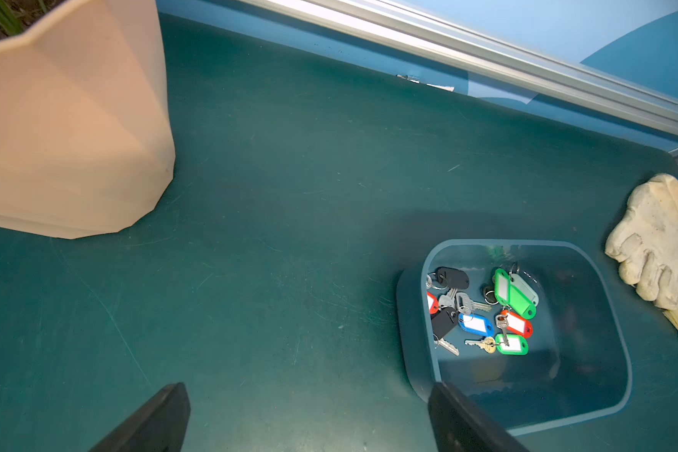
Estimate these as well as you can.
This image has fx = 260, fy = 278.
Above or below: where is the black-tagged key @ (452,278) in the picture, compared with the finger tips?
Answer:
above
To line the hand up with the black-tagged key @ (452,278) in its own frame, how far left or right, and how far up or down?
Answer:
172 mm to the right; 96 mm down
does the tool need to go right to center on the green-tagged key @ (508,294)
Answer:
yes
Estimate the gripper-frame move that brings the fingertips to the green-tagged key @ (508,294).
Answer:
244 mm to the right; 116 mm down; 187 mm forward
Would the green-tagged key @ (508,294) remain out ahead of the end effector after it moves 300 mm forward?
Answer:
no
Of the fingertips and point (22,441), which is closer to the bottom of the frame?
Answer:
point (22,441)
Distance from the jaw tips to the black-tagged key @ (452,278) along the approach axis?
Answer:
~191 mm
